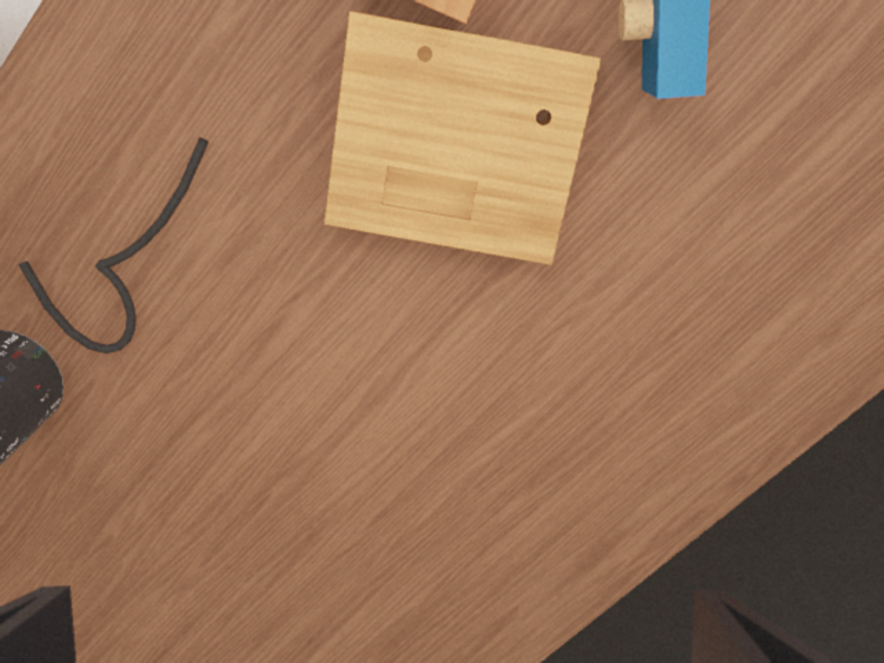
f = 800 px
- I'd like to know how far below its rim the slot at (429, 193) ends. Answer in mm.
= 4
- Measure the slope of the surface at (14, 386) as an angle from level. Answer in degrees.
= 90
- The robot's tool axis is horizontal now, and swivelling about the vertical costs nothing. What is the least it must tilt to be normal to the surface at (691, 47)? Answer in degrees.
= 90
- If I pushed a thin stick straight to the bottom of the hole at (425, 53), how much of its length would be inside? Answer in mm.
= 6
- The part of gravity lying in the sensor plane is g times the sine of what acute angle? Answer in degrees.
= 23
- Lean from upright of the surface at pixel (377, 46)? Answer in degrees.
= 90
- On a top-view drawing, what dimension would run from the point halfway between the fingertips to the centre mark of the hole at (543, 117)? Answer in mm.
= 50
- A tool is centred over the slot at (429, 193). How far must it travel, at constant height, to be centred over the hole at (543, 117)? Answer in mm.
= 72
